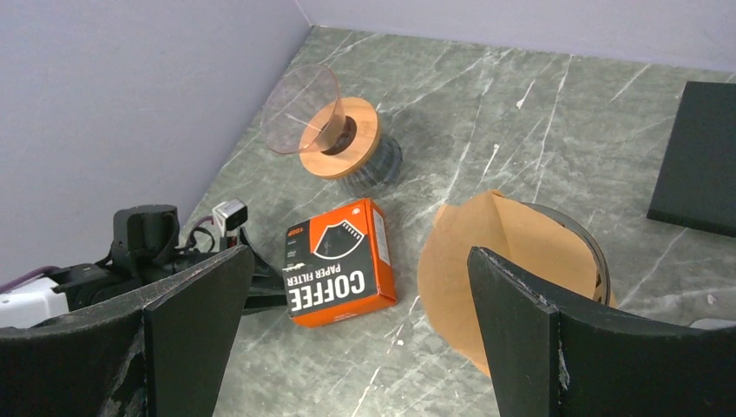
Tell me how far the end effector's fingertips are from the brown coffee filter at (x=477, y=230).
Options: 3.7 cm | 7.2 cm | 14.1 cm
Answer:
14.1 cm
